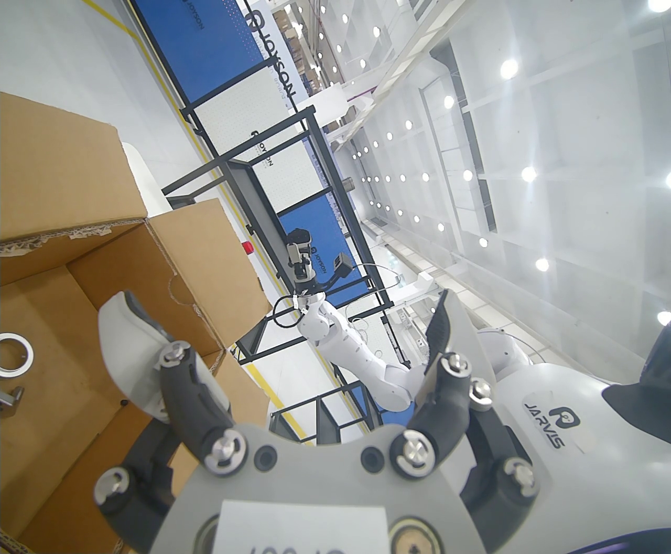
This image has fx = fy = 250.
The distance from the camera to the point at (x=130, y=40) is 2.07m.
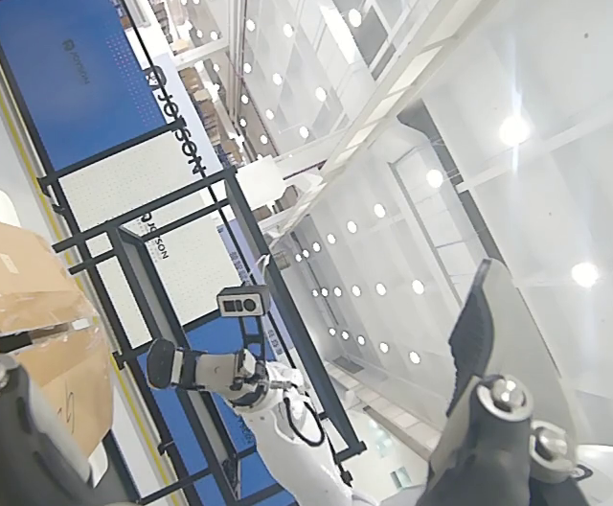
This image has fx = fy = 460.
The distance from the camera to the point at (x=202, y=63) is 5.72m.
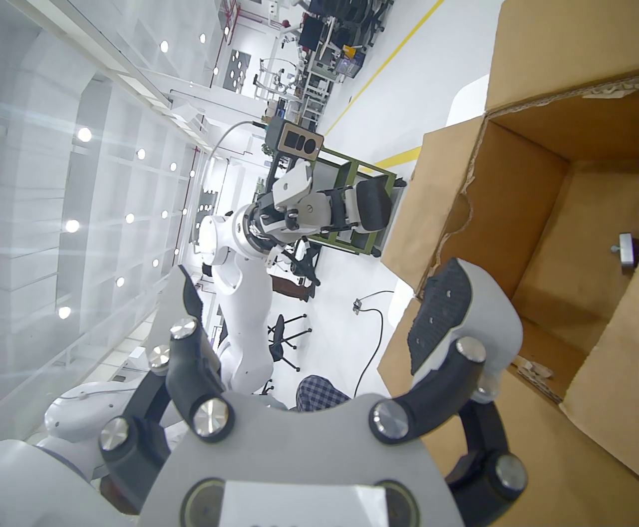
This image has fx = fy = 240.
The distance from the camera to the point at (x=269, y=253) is 0.31m.
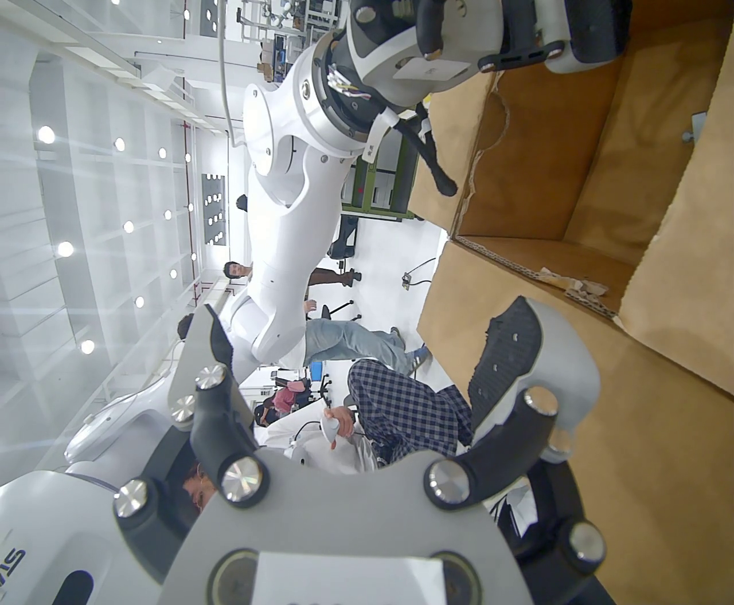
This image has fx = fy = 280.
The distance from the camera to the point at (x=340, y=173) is 0.24m.
